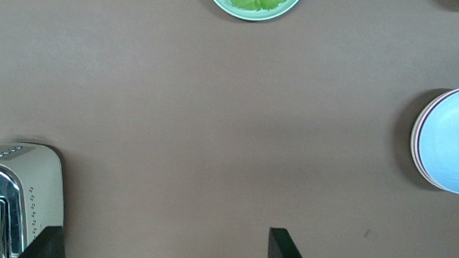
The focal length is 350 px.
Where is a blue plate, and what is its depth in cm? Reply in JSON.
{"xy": [453, 141], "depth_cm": 65.9}
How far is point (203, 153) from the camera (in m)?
0.68
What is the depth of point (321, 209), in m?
0.69
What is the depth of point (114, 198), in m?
0.69
